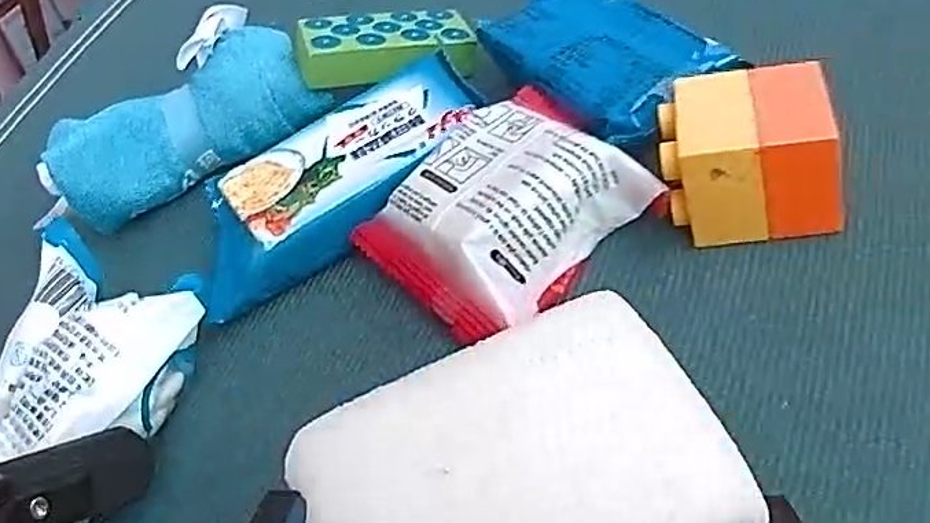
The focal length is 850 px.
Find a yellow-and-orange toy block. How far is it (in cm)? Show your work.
Position in the image: (753, 140)
Edge pixels: (659, 165), (840, 145)
Apparent span = √((840 − 659)² + (165 − 145)²) = 182 px
True span ≈ 4.3 cm
Depth = focal length × true span ÷ apparent span = 850 × 4.3 ÷ 182 = 20.1 cm
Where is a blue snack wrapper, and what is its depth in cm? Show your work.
Position in the image: (287, 207)
Edge pixels: (214, 257), (476, 100)
Apparent span = √((476 − 214)² + (257 − 100)²) = 305 px
True span ≈ 9.2 cm
Depth = focal length × true span ÷ apparent span = 850 × 9.2 ÷ 305 = 25.6 cm
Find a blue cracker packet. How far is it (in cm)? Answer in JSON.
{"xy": [592, 47], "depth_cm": 24.6}
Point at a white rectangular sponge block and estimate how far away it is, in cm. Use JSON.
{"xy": [532, 493], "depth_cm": 10.8}
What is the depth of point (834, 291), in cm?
19.0
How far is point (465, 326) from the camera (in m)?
0.205
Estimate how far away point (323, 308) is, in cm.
23.4
